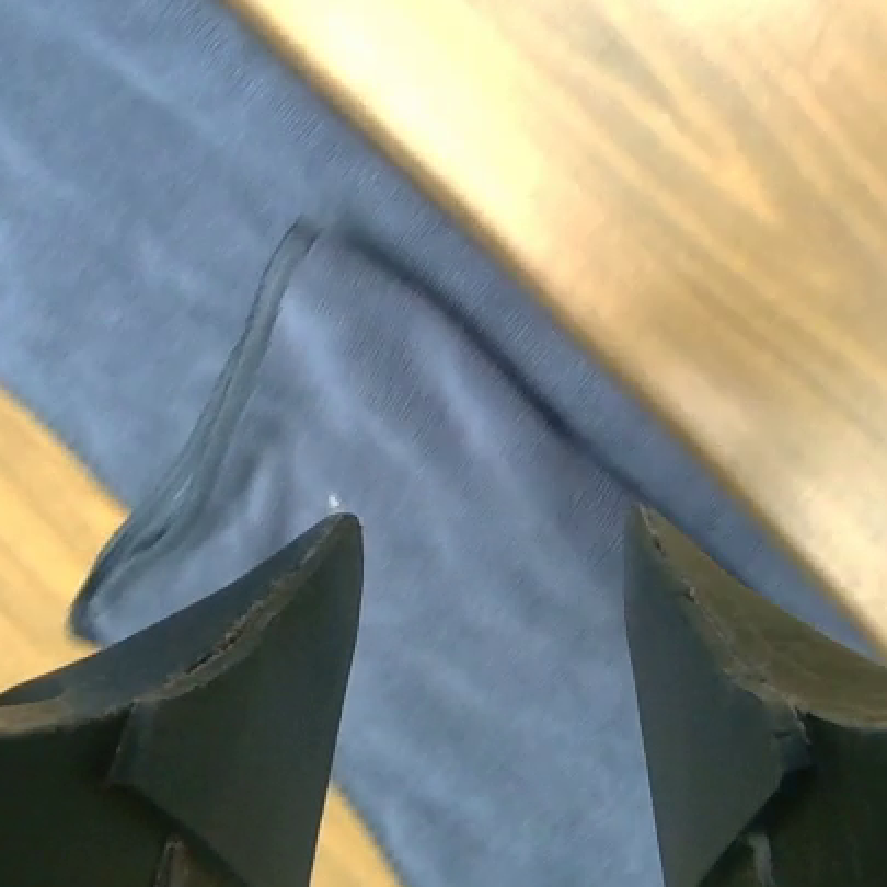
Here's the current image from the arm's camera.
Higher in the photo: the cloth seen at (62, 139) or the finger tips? the cloth seen at (62, 139)
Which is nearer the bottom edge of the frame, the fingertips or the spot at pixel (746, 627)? the spot at pixel (746, 627)
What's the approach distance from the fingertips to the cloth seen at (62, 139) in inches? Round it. ~5 in
